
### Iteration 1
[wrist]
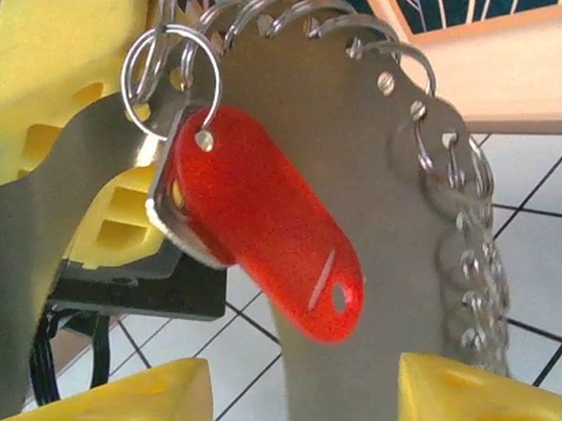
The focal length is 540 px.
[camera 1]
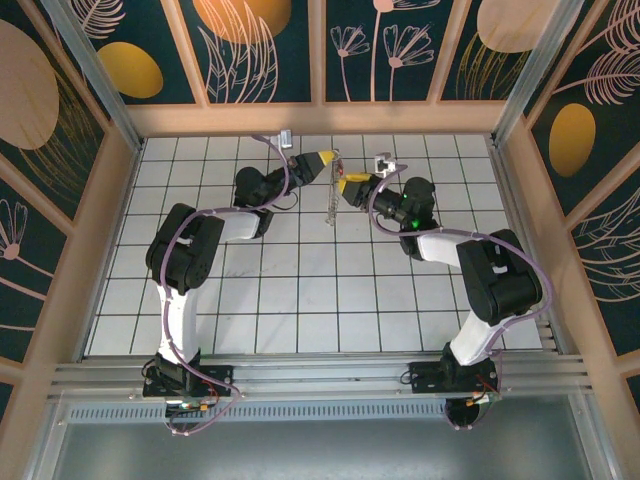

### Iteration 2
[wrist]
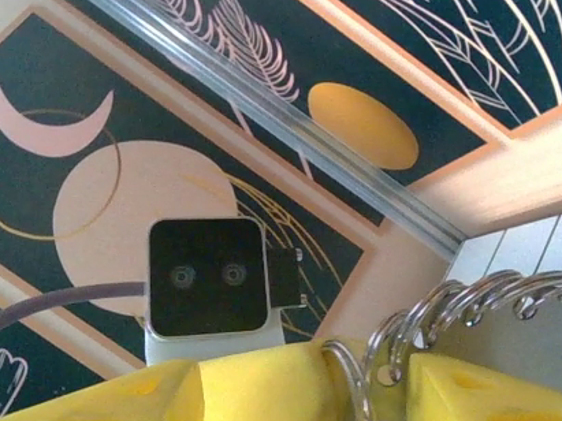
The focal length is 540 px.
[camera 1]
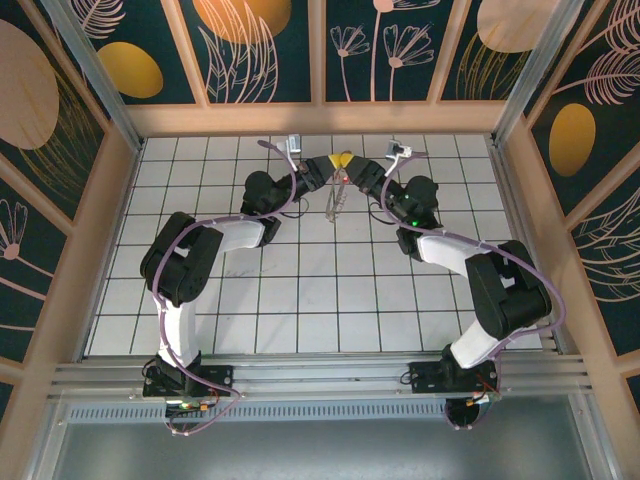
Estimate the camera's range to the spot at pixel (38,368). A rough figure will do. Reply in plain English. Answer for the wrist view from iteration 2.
Estimated at 70 cm.
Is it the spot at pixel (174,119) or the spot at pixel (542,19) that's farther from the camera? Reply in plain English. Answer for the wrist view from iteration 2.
It would be the spot at pixel (174,119).
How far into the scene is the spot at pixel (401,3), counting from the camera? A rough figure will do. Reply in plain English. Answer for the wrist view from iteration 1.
55 cm or so.
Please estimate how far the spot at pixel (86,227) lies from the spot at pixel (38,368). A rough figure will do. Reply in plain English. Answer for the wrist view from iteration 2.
Somewhere around 19 cm.
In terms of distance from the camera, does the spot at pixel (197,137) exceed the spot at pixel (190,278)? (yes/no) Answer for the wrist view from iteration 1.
no
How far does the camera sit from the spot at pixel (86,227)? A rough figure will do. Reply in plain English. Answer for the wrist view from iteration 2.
Its depth is about 75 cm.
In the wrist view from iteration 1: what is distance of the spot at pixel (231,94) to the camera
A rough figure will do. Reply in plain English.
9 cm or so.
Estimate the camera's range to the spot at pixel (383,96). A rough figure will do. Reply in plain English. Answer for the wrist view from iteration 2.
Its depth is about 67 cm.
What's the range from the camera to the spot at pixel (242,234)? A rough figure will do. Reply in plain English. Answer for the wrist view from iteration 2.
Around 20 cm.
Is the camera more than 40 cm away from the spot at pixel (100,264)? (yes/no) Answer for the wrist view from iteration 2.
yes
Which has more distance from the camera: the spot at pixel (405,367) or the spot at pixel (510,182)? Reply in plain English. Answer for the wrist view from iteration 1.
The spot at pixel (510,182), by depth.
